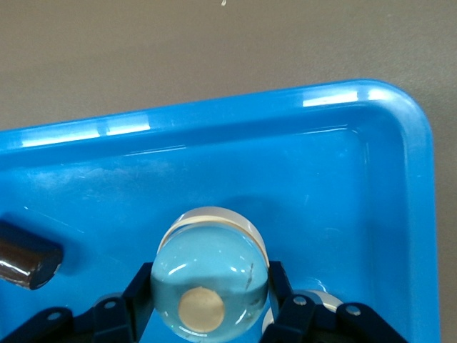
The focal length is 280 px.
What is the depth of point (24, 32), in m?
0.189
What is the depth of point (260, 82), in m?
0.175
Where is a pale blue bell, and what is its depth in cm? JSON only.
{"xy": [209, 269], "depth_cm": 12.1}
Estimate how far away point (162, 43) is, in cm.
17.9
